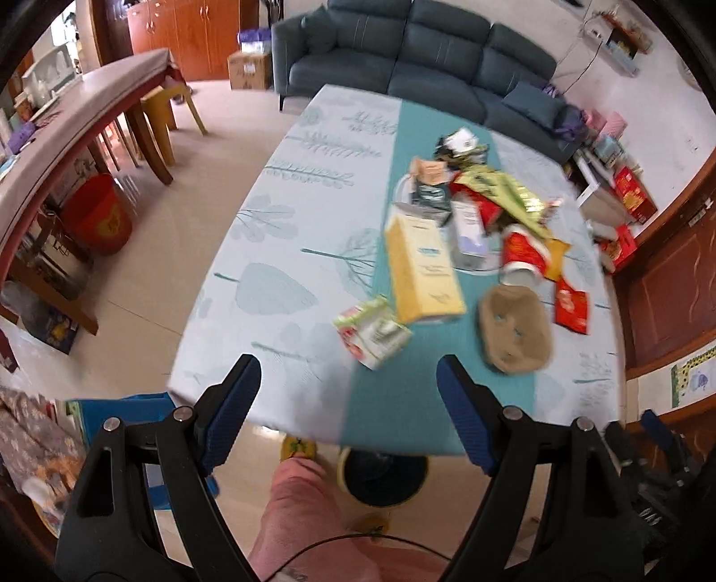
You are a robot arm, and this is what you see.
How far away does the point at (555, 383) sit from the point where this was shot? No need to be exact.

Estimated at 29 centimeters.

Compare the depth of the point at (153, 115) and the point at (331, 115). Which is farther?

The point at (153, 115) is deeper.

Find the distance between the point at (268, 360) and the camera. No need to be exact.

Somewhere near 27 centimeters.

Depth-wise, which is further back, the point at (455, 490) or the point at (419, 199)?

The point at (455, 490) is farther.

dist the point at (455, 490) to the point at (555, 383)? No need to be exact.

Roughly 82 centimeters in a straight line.

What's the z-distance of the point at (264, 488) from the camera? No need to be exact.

The point at (264, 488) sits about 74 centimeters away.

